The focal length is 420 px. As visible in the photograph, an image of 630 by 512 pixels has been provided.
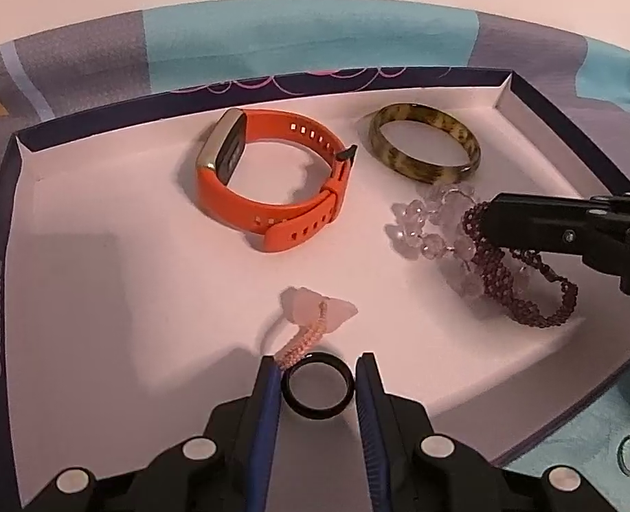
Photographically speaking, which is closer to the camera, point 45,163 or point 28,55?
point 45,163

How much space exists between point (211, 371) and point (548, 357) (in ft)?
0.420

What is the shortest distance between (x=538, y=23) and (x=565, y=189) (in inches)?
8.74

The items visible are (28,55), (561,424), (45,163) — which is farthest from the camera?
(28,55)

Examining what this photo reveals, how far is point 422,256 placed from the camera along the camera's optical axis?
17.1 centimetres

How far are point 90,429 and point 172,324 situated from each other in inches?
1.82

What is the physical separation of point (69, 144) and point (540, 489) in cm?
21.2

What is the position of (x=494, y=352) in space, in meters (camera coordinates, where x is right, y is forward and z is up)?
(0.068, 0.147, -0.036)

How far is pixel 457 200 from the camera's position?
18.5 cm

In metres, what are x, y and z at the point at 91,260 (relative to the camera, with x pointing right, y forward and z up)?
(-0.087, 0.148, -0.001)

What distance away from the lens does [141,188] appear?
6.85 inches

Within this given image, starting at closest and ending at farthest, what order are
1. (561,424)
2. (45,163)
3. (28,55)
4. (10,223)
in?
(561,424) → (10,223) → (45,163) → (28,55)

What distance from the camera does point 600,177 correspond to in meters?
0.204

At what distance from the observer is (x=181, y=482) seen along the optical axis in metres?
0.066

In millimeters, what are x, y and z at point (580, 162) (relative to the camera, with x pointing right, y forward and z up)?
(160, 215, 57)

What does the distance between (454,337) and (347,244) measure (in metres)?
0.056

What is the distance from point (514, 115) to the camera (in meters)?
0.253

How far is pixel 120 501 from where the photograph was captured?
6.5 centimetres

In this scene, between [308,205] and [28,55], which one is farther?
[28,55]

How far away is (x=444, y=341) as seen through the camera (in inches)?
5.80

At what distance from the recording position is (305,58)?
264 mm

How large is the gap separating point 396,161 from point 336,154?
1.53 inches

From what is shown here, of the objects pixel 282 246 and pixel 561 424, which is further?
pixel 282 246
